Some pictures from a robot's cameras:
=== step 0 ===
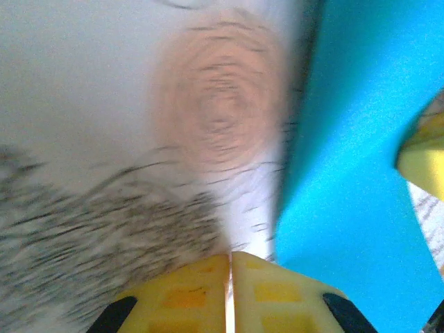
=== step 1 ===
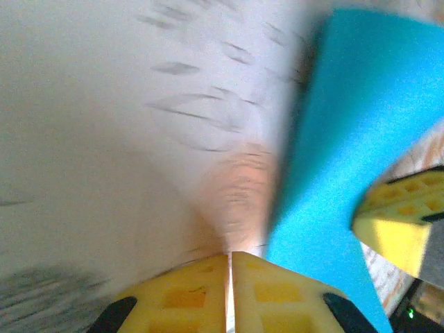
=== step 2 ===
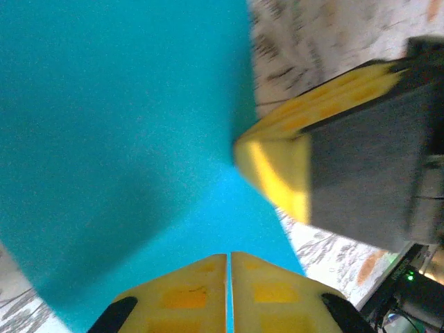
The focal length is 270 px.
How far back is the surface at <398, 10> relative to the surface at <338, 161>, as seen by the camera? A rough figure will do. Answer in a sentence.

I'd say 8 cm.

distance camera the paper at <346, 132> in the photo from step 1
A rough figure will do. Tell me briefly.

Somewhere near 10 cm.

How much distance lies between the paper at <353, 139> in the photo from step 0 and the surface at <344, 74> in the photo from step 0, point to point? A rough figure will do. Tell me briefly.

Roughly 3 cm in a straight line.

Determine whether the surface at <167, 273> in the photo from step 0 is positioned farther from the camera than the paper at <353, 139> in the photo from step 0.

no

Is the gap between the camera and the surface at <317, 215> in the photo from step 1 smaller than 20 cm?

yes

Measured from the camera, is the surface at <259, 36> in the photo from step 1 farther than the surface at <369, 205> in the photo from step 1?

no

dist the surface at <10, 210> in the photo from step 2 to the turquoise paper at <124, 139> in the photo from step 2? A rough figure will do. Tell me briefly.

4 cm

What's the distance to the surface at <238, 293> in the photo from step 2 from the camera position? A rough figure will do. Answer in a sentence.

I'd say 6 cm.

